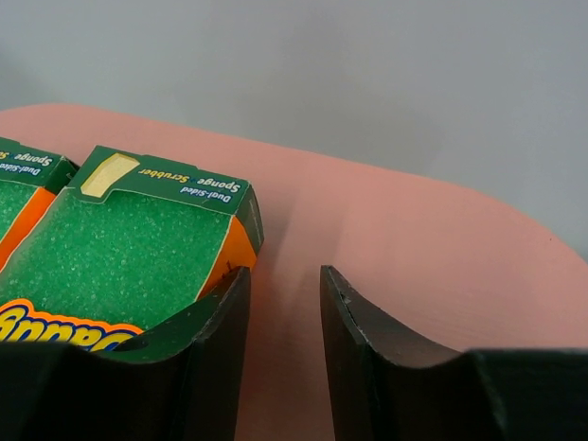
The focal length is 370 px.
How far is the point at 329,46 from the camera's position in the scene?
36.3 cm

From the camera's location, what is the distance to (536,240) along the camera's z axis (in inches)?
6.83

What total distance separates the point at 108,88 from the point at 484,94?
1.523 ft

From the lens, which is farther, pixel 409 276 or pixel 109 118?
pixel 109 118

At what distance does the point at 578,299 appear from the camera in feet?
0.519

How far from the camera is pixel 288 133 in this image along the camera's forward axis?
479 millimetres

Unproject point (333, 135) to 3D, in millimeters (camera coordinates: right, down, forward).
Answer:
(49, -105, 460)

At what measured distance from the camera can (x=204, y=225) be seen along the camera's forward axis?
128 millimetres

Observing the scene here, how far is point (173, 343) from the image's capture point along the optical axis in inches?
2.87

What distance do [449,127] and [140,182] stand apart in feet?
1.174

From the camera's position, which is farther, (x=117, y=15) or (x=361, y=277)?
(x=117, y=15)

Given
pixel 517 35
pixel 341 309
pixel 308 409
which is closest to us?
pixel 341 309

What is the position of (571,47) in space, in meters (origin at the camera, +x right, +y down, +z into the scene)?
(0.229, -0.142, 0.303)

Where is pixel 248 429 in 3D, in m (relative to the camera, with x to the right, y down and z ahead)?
(-0.017, 0.077, 0.135)

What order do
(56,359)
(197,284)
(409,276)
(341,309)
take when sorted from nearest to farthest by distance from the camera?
(56,359) → (341,309) → (197,284) → (409,276)

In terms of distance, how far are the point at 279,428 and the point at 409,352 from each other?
3.56 inches

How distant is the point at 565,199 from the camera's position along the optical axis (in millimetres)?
440

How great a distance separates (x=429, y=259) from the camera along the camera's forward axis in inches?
6.70

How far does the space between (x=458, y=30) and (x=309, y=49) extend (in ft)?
0.453

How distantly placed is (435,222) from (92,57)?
0.475m

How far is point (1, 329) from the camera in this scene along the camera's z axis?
111 millimetres

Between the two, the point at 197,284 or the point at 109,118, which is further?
the point at 109,118

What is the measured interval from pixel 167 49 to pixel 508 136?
389mm
